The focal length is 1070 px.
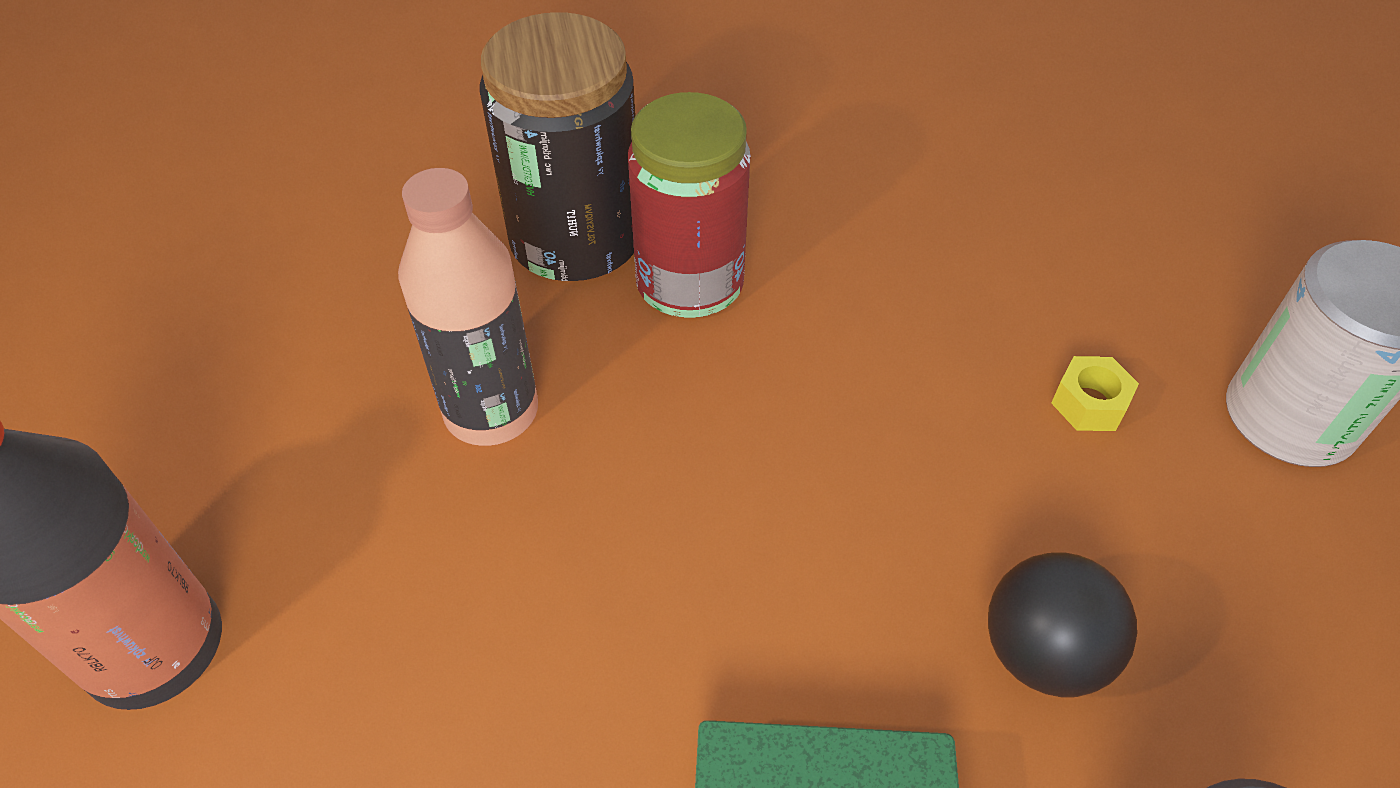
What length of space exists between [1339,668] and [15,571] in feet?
1.94

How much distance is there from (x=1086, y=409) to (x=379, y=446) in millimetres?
398

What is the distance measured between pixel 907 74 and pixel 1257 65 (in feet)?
0.89

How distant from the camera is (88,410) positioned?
621 mm

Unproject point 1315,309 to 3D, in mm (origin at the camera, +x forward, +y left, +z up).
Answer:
(532, -306, 42)

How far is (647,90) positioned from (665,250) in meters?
0.24

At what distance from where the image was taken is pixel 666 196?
582 mm

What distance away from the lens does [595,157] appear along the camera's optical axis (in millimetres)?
605

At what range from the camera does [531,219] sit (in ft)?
2.10

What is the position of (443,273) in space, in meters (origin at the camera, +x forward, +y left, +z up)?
(0.506, 0.121, 0.057)

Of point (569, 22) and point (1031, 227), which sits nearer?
point (569, 22)

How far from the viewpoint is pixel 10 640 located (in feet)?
1.75

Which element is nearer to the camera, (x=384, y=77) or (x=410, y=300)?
(x=410, y=300)

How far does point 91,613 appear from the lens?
446 millimetres

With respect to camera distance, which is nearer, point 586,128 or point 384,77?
point 586,128

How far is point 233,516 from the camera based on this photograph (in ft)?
1.90

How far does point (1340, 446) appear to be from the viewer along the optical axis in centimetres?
57.9
